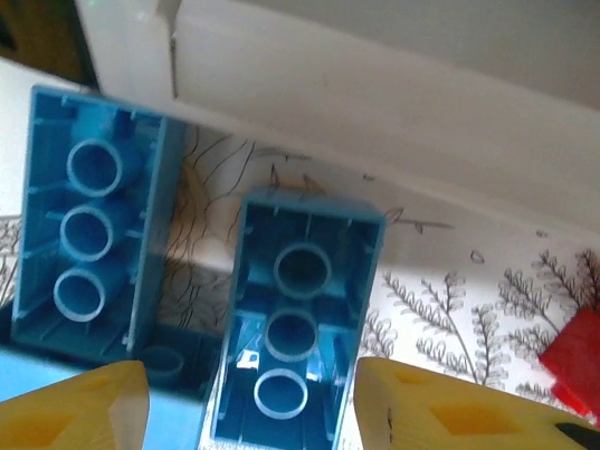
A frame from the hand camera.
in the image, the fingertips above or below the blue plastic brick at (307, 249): Below
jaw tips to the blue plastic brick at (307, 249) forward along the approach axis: 21mm
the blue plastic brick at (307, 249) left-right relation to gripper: Right
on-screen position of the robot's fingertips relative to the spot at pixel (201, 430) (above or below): Above
